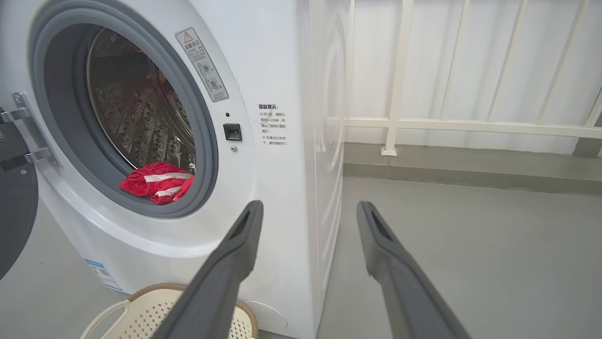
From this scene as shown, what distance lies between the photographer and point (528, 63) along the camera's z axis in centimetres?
78.5

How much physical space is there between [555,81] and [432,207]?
1.991ft

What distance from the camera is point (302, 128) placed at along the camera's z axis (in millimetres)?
252

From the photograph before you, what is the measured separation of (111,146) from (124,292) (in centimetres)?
37.9

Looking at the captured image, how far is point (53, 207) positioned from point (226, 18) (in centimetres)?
54.3

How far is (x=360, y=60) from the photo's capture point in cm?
95.0

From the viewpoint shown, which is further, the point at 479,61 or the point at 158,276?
the point at 479,61

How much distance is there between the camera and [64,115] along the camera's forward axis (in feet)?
1.238

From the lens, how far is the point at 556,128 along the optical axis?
2.654 feet

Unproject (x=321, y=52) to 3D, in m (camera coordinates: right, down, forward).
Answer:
(0.025, -0.142, 0.286)

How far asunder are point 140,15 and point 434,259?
2.518ft

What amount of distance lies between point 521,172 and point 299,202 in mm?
958

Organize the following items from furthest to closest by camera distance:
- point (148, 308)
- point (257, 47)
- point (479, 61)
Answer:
point (479, 61), point (148, 308), point (257, 47)

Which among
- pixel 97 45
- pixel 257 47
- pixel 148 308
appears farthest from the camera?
pixel 148 308

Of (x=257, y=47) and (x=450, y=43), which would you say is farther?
(x=450, y=43)

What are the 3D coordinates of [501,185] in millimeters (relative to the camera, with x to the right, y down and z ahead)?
(747, 62, 858)

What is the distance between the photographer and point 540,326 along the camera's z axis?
0.449 meters

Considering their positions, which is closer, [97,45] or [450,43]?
[97,45]

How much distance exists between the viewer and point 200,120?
291 mm

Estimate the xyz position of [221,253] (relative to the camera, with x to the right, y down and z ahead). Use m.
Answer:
(-0.025, 0.026, 0.073)

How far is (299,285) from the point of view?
37.3 centimetres

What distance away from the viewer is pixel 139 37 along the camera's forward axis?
256 mm

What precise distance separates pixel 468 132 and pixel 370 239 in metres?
1.150
